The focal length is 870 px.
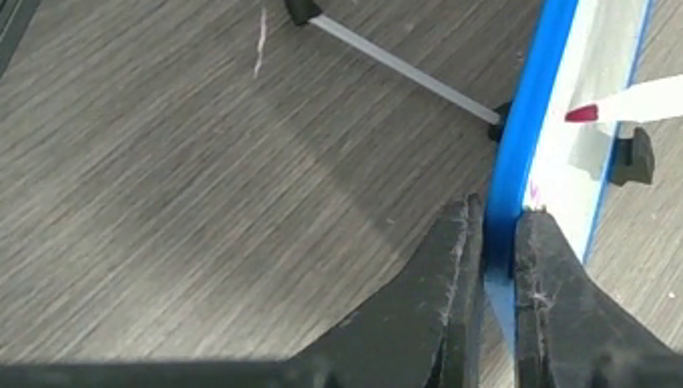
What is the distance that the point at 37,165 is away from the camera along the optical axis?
0.921 ft

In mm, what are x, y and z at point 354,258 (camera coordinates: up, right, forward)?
(-23, 6, 320)

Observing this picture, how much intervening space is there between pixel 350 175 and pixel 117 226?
81 millimetres

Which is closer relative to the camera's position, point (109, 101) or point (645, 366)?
point (645, 366)

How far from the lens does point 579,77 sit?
0.164 meters

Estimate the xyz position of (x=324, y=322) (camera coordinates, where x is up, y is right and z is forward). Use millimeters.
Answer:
(-44, -4, 313)

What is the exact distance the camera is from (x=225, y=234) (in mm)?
302

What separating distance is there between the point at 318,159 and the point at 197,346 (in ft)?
0.246

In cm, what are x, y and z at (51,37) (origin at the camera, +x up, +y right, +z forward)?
(4.9, -8.8, 28.7)

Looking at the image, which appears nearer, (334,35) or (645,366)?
(645,366)

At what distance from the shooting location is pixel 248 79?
311 mm

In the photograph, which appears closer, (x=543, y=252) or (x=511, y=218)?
(x=543, y=252)

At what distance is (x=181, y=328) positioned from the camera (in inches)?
11.52

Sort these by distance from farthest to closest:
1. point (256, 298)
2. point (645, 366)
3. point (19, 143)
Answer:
1. point (256, 298)
2. point (19, 143)
3. point (645, 366)

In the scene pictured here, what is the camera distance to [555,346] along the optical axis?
3.26 inches

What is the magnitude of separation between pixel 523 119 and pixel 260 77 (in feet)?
0.610

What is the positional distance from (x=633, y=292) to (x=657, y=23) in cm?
13.2

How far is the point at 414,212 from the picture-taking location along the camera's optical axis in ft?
1.090

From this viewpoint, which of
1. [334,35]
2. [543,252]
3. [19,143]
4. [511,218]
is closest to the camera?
[543,252]

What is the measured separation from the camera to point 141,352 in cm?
28.7

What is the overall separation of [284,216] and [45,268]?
0.248ft

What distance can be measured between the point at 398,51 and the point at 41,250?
5.64 inches

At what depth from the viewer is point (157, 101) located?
29.8 centimetres
